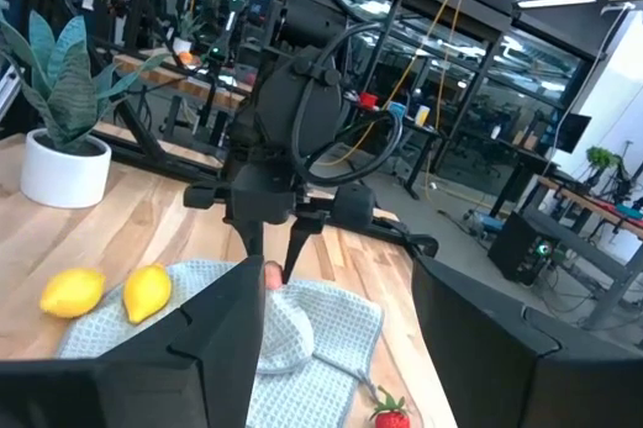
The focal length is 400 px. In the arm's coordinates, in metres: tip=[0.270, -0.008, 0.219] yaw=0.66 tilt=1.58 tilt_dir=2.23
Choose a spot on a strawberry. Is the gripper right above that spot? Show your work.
Strawberry: at (385, 408)
Going straight down, the gripper lands: below the image
Offset right in the image ≈ 0.157 m
Offset up in the image ≈ 0.215 m
Image right, in the arm's axes = (cos(yaw), sin(yaw)) = (cos(0.66), sin(0.66)) = (0.790, 0.613)
Image up, in the arm's axes = (-sin(yaw), cos(yaw)) = (-0.613, 0.790)
Move = offset right × image right + offset up × image up = 0.157 × (0.790, 0.613) + 0.215 × (-0.613, 0.790) = (-0.008, 0.266) m
Goal = tip + move = (0.270, -0.008) + (-0.008, 0.266) = (0.262, 0.258) m
Length of the move = √((-0.008)² + 0.266²) = 0.266 m
Lined up (within 0.02 m)? 0.266 ≥ 0.02, so no
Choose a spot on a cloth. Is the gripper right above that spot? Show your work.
Cloth: at (322, 322)
Going straight down, the gripper lands: below the image
Offset right in the image ≈ 0.087 m
Offset up in the image ≈ 0.309 m
Image right, in the arm's axes = (cos(yaw), sin(yaw)) = (cos(0.66), sin(0.66)) = (0.790, 0.613)
Image up, in the arm's axes = (-sin(yaw), cos(yaw)) = (-0.613, 0.790)
Move = offset right × image right + offset up × image up = 0.087 × (0.790, 0.613) + 0.309 × (-0.613, 0.790) = (-0.121, 0.297) m
Goal = tip + move = (0.270, -0.008) + (-0.121, 0.297) = (0.149, 0.289) m
Length of the move = √((-0.121)² + 0.297²) = 0.321 m
Lined up (within 0.02 m)? 0.321 ≥ 0.02, so no
